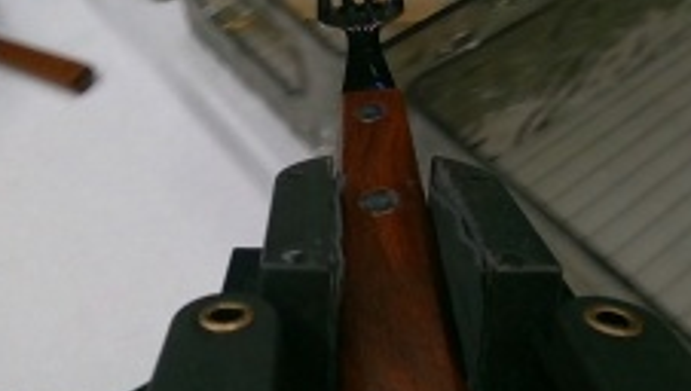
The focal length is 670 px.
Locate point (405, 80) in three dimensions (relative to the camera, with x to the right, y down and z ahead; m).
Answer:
(0.021, -0.041, 0.238)

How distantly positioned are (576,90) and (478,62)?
3.35 inches

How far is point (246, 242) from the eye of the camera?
0.871ft

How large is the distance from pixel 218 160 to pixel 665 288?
0.183 m

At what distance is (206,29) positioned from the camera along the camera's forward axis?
1.045ft

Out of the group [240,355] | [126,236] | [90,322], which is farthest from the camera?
[126,236]

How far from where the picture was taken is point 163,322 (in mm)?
246

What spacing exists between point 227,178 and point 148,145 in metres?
0.046

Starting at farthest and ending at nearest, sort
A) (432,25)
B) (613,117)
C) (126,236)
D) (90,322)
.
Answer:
1. (613,117)
2. (126,236)
3. (90,322)
4. (432,25)

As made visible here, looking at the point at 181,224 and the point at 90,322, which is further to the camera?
the point at 181,224

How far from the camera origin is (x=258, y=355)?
0.204ft

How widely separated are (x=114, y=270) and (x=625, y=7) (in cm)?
22.7

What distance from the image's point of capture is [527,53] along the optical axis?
0.778ft

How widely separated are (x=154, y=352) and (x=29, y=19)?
0.755 feet

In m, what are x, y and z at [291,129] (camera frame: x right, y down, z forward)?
(-0.024, -0.030, 0.297)

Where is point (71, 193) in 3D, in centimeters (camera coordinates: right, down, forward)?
(-12.1, -0.1, 28.7)

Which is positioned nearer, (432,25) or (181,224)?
(432,25)

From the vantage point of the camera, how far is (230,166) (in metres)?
0.289

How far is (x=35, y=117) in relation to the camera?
12.51 inches

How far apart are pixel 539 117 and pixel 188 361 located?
0.243 meters

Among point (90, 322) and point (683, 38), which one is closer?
point (90, 322)

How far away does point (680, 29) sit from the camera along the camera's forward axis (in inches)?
12.37

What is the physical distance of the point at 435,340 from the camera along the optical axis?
0.079 meters
